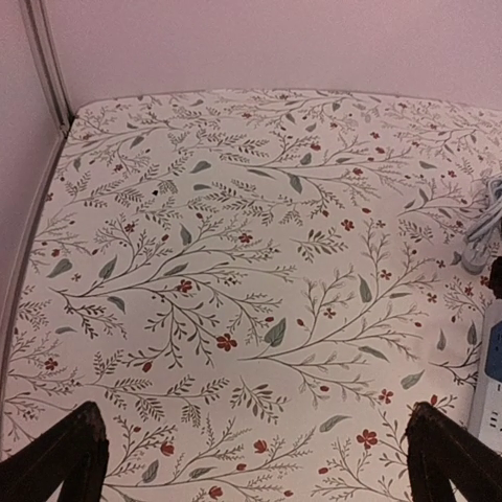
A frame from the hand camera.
To centre the white power strip @ (494, 402) in the photo, should the white power strip @ (494, 402) be slid right or left, as seen from the camera? Left.
In photo terms, if a rope tied to the white power strip @ (494, 402) is pulled rightwards, does the white power strip @ (494, 402) move away from the centre or toward the centre? Away from the centre.
